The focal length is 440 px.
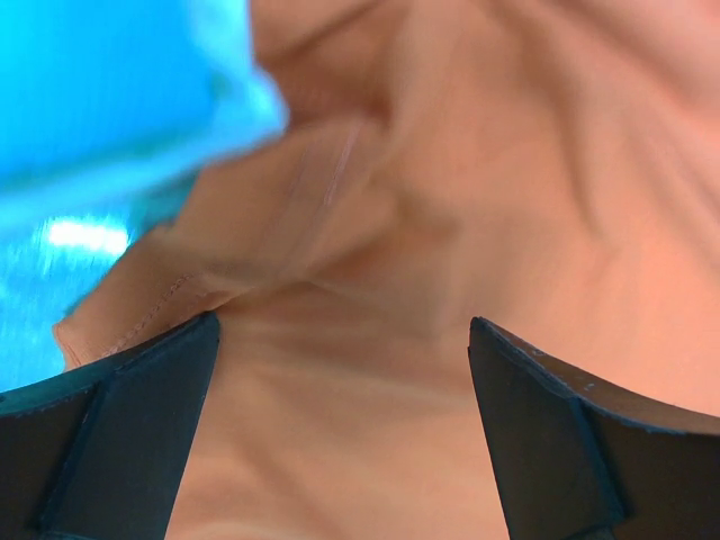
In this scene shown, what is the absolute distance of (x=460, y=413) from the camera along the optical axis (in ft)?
0.629

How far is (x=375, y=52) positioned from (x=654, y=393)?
215 mm

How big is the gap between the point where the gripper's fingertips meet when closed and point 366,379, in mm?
36

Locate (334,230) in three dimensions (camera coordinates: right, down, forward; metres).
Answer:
(-0.008, -0.014, 0.148)

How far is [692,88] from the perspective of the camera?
0.164m

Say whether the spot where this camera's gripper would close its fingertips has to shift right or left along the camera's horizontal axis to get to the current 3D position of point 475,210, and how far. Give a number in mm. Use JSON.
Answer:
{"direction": "right", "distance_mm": 49}

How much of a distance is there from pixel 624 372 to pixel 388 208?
0.152 meters

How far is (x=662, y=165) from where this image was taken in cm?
17.3

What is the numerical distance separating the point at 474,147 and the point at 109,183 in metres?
0.116

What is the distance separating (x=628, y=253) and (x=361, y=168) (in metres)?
0.124

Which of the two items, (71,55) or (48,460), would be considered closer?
(48,460)

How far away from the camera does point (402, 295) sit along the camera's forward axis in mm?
163

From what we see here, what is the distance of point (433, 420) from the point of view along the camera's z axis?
191 millimetres

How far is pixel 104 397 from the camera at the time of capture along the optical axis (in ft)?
0.278

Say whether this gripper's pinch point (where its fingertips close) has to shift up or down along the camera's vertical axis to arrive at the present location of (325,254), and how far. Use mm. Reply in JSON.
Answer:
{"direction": "up", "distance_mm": 24}

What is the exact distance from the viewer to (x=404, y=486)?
201 mm

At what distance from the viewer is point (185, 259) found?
5.50 inches

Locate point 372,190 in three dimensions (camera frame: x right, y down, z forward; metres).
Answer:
(0.005, -0.028, 0.149)

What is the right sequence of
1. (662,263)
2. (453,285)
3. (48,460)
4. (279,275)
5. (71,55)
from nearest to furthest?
1. (48,460)
2. (71,55)
3. (279,275)
4. (453,285)
5. (662,263)

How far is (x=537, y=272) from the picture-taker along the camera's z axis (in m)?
0.178

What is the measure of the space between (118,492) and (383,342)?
10.1 centimetres

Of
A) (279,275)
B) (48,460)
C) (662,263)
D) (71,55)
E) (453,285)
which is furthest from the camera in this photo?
(662,263)

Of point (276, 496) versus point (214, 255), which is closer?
point (214, 255)

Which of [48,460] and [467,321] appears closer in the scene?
[48,460]

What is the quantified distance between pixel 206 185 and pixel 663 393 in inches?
9.48

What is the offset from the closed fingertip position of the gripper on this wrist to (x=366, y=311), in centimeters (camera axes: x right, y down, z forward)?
(0.9, -0.4, 1.4)

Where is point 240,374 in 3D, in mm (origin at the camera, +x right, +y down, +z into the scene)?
(-44, 38, 164)
